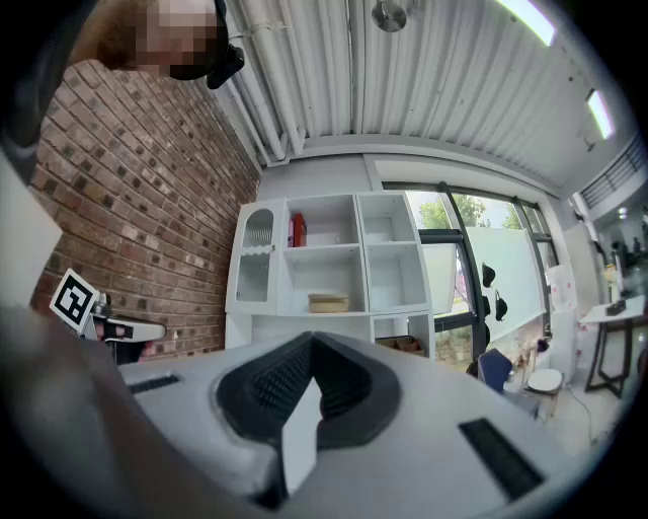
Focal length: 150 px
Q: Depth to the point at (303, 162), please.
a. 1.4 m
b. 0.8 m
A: a
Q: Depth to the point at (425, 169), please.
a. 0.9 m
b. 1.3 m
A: b
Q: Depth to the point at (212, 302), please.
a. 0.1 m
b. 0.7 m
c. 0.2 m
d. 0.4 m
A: b
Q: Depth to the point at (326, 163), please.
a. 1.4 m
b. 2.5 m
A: a
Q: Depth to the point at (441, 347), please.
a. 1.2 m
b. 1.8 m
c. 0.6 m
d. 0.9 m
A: a
